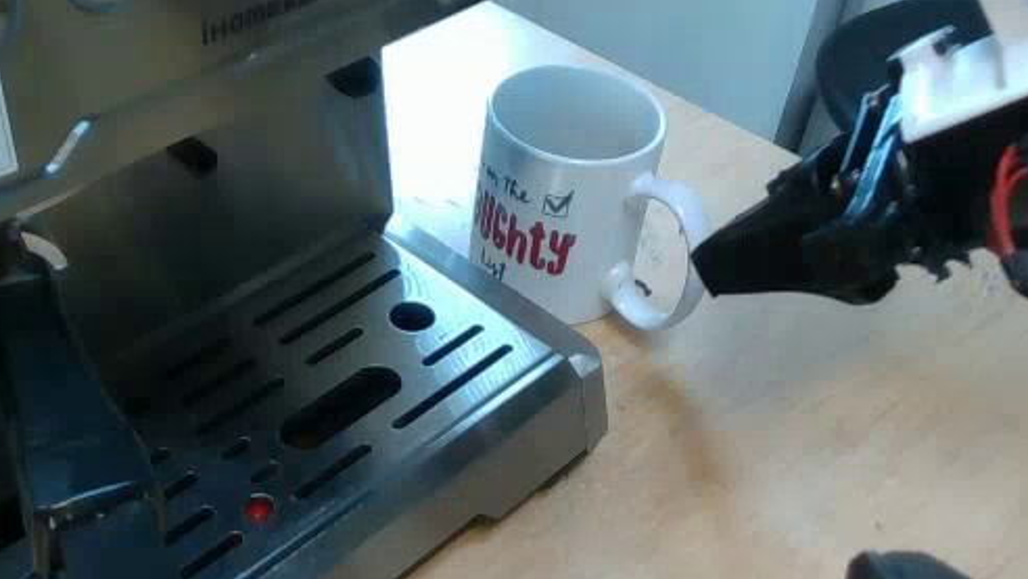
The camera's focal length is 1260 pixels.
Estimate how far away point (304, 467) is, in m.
0.45
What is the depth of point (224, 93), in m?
0.30
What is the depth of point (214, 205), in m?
0.48
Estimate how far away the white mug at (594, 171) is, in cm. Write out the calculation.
Actual size ≈ 11.6 cm
Endpoints: (582, 320), (603, 72)
Size in the image = √((603 - 582)² + (320 - 72)²) = 249 px
Depth = focal length × actual size / size in the image = 1260 × 11.6 / 249 = 58.7 cm
